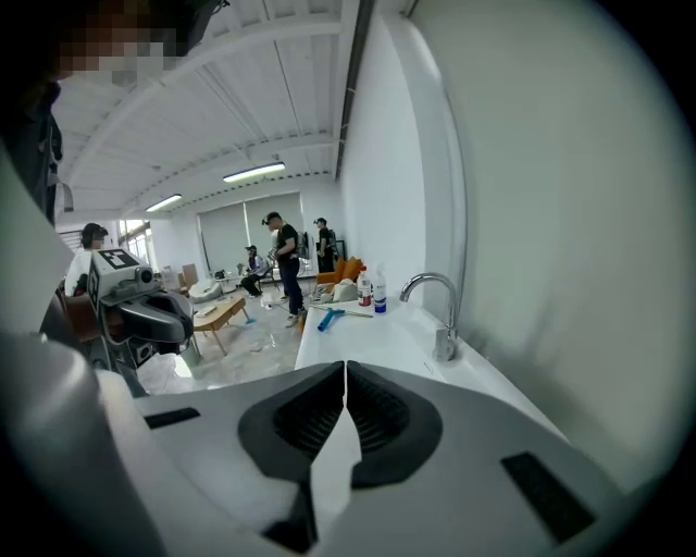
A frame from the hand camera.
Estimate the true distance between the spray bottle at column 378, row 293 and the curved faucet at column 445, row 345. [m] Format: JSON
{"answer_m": 0.374}
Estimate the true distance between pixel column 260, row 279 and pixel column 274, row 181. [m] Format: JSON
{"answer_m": 2.377}
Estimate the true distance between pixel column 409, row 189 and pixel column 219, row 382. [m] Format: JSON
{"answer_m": 2.078}
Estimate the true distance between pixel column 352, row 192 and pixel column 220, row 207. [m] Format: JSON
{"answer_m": 3.687}
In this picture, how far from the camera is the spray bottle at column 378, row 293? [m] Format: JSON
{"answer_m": 0.718}
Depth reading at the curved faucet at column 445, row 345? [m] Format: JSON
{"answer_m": 0.384}
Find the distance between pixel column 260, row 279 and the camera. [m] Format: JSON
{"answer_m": 3.372}
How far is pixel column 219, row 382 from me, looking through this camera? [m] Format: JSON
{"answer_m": 1.185}
